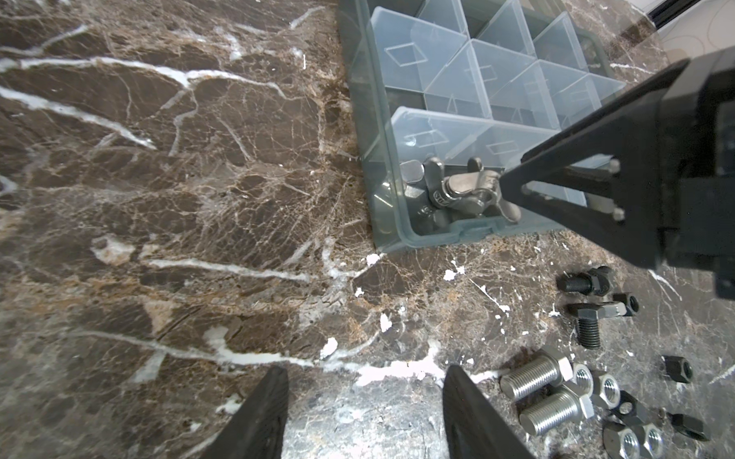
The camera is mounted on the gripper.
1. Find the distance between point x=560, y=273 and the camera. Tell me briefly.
Close to 258mm.
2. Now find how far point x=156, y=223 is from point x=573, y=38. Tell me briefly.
About 366mm.
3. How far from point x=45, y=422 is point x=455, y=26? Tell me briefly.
Approximately 301mm.
